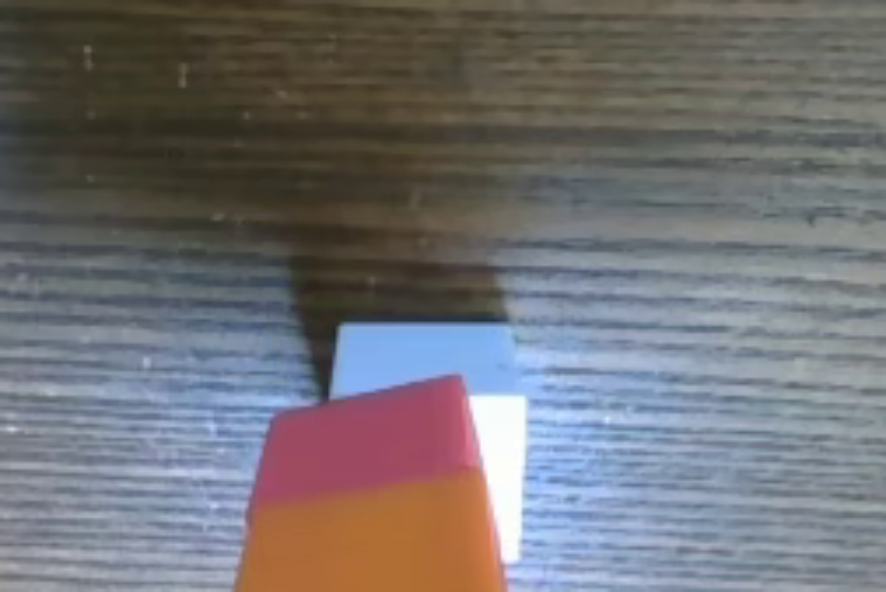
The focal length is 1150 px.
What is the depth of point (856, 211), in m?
0.163
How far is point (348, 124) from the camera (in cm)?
15.9
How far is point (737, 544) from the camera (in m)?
0.188
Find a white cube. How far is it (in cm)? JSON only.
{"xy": [393, 355], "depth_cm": 16.7}
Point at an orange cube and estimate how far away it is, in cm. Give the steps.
Pixel: (369, 565)
Edges: (238, 590), (494, 553)
Apparent size = sqrt((494 - 238)^2 + (590 - 553)^2) = 259 px
True size: about 2.5 cm
Distance = focal length * true size / apparent size = 1150 * 2.5 / 259 = 11.1 cm
